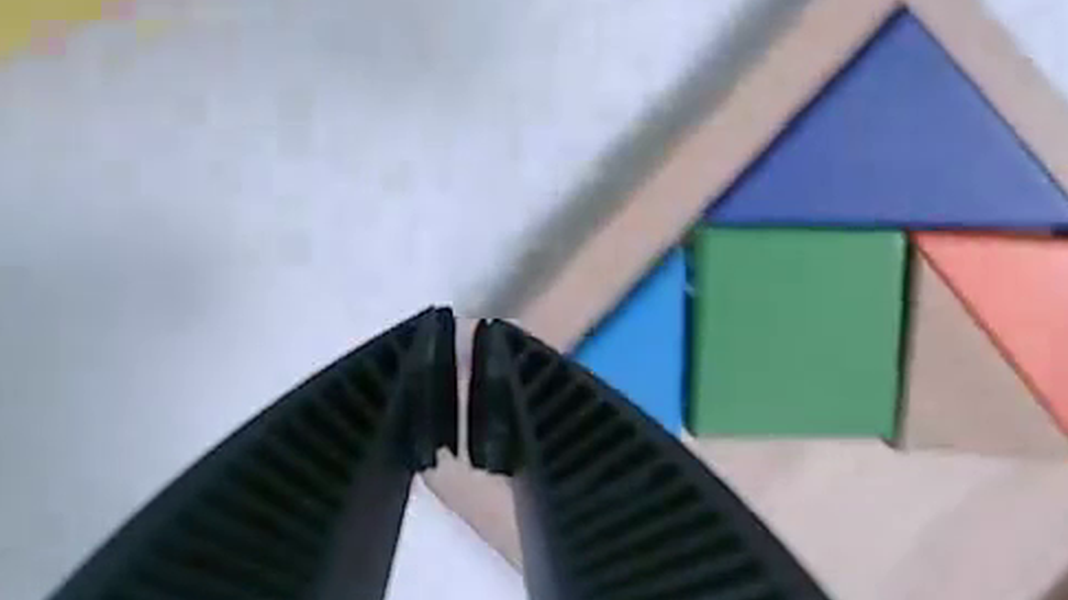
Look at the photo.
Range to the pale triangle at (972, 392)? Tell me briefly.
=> The pale triangle at (972, 392) appears at a camera distance of 0.169 m.
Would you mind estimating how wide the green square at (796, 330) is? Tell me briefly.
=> To fit around the green square at (796, 330), the fingers should spread 0.037 m.
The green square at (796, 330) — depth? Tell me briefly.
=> The green square at (796, 330) appears at a camera distance of 0.162 m.
